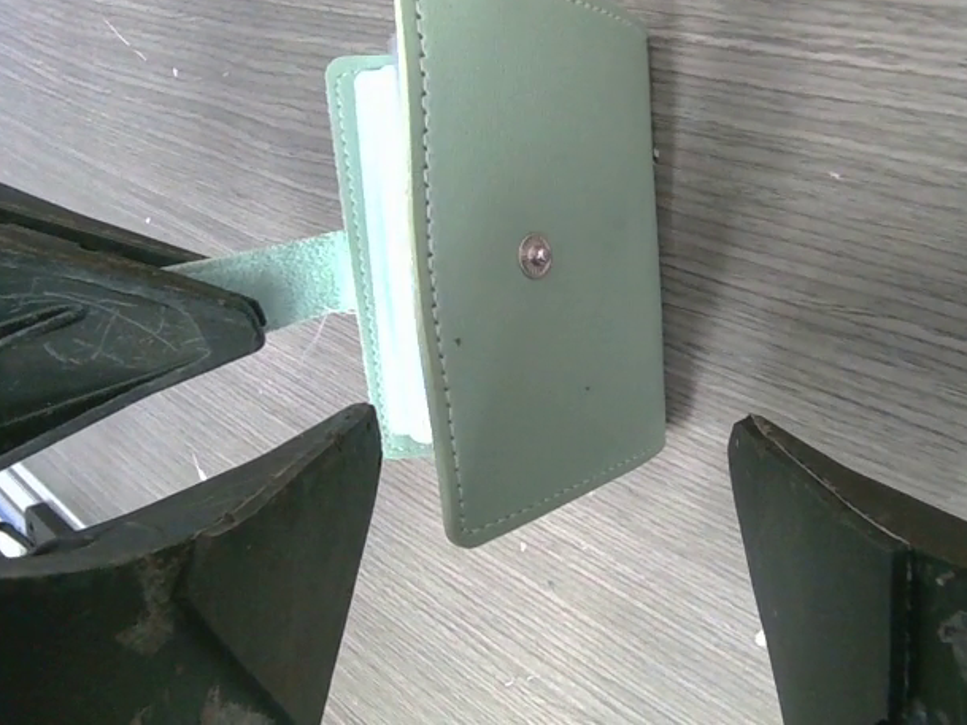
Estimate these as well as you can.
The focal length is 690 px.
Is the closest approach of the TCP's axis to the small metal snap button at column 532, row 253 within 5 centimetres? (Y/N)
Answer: Y
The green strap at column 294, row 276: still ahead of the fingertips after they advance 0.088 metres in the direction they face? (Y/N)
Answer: N
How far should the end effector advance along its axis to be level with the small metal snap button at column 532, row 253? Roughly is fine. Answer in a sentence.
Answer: The axial distance from the jaws to the small metal snap button at column 532, row 253 is 2 centimetres.
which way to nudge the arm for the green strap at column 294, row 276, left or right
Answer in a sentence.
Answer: With respect to the fingers, the green strap at column 294, row 276 is located on the left.
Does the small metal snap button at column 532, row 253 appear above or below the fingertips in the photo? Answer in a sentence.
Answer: The small metal snap button at column 532, row 253 appears above the fingertips in the photo.
